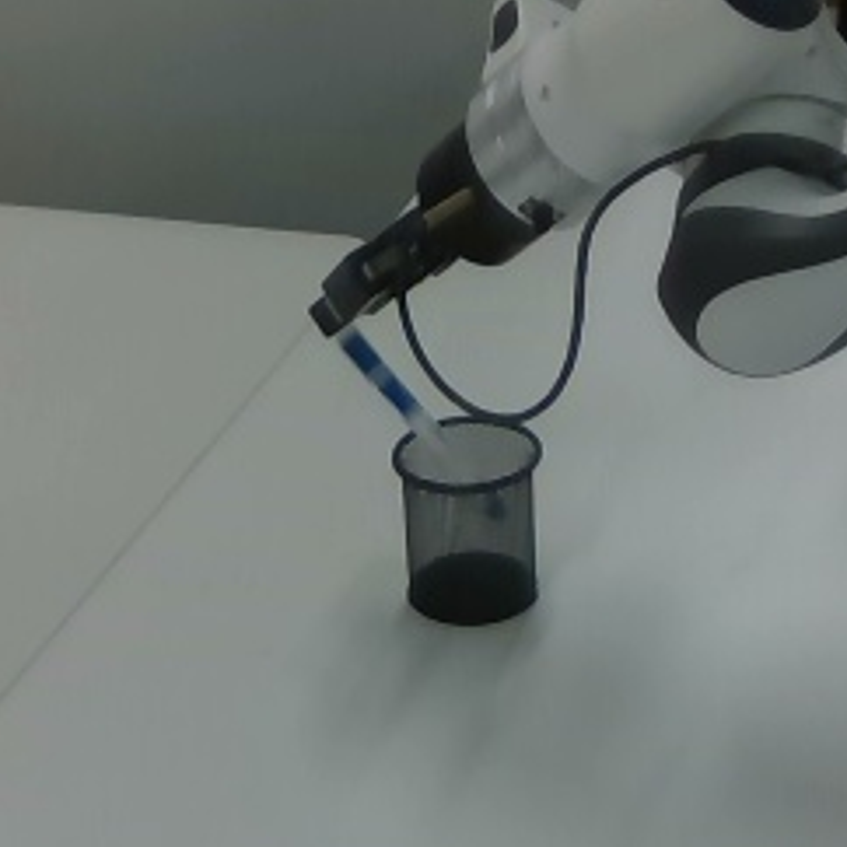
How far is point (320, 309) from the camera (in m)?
1.244
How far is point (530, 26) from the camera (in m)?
1.108
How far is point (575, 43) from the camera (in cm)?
103.6
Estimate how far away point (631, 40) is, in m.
1.007
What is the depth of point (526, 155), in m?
1.078
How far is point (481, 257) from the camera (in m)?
1.155
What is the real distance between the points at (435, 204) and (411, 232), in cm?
2.5
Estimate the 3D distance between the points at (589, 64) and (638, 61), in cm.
2.9
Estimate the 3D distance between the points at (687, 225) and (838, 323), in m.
0.088
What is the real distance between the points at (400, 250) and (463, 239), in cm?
3.9
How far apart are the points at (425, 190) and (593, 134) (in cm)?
12.2
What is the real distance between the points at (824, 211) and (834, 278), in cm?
3.1
